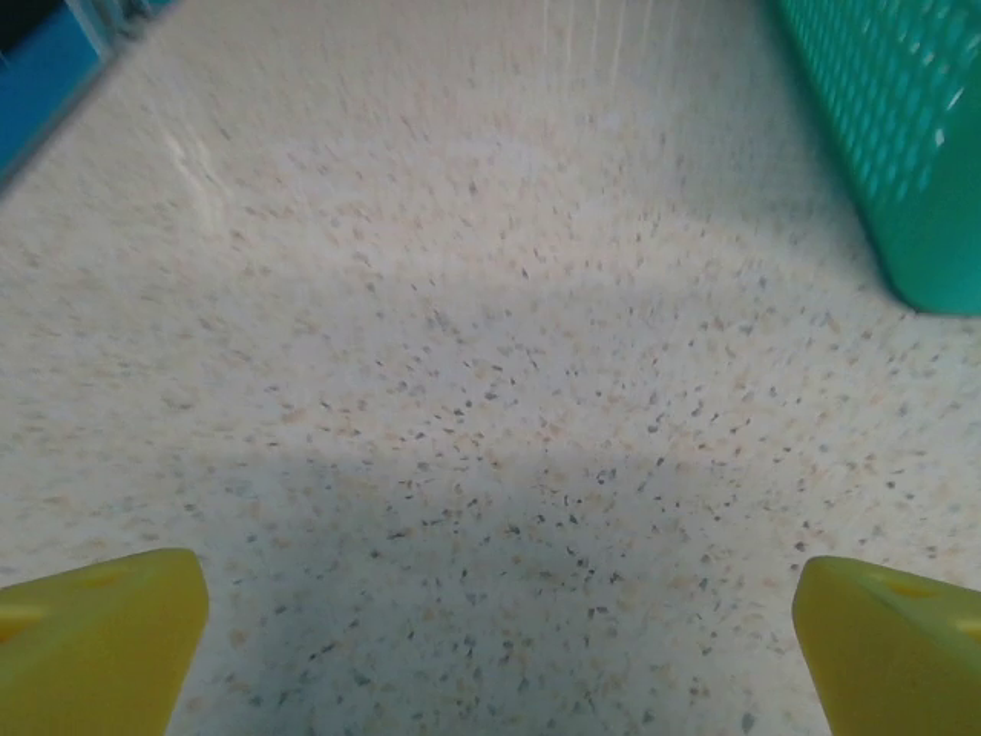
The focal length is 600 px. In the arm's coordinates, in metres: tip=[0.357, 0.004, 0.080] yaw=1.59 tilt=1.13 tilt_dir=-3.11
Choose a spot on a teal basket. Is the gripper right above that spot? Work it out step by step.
Teal basket: at (891, 65)
Where the gripper would land: (504, 676)
Error right in the picture ≈ 0.130 m
Error up in the picture ≈ 0.174 m
Picture right, in the arm's axes = (cos(yaw), sin(yaw)) = (cos(1.59), sin(1.59)) = (-0.019, 1.000)
Picture up, in the arm's axes = (-sin(yaw), cos(yaw)) = (-1.000, -0.019)
Move = error right · picture right + error up · picture up = 0.130 · (-0.019, 1.000) + 0.174 · (-1.000, -0.019) = (-0.176, 0.127) m
Goal = tip + move = (0.357, 0.004) + (-0.176, 0.127) = (0.181, 0.131) m
Length of the move = √((-0.176)² + 0.127²) = 0.217 m
Lined up (within 0.02 m)? 0.217 ≥ 0.02, so no
